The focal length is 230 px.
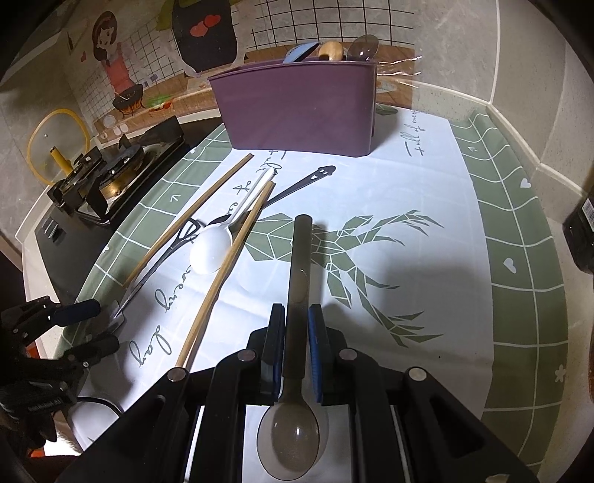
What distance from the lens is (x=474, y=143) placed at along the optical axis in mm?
229

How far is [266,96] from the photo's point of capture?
200 mm

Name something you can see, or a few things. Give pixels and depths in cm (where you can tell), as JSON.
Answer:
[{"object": "holder", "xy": [300, 108], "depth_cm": 20.2}, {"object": "smoky translucent spoon", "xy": [289, 442]}, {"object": "yellow-rimmed glass lid", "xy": [55, 149]}]

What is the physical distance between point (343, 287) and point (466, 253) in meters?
0.107

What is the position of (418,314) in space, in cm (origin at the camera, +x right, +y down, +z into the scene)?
(7.9, 4.0, 12.8)

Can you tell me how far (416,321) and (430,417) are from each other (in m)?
0.090

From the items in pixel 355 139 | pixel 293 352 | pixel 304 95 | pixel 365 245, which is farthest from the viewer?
pixel 355 139

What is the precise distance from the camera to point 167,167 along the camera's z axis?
0.286 meters

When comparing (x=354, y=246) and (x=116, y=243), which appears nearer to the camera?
(x=354, y=246)

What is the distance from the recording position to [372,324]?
13.1 cm

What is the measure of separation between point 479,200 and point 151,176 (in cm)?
42.3

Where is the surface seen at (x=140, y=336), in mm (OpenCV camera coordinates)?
(-126, 68, 145)

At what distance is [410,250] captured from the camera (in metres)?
0.156

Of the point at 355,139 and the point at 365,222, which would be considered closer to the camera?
the point at 365,222

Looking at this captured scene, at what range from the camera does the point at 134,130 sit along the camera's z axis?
0.552m

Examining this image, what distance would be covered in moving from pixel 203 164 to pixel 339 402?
0.985 ft

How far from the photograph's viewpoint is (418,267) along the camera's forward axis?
0.147 m

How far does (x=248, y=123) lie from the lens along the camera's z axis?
238mm
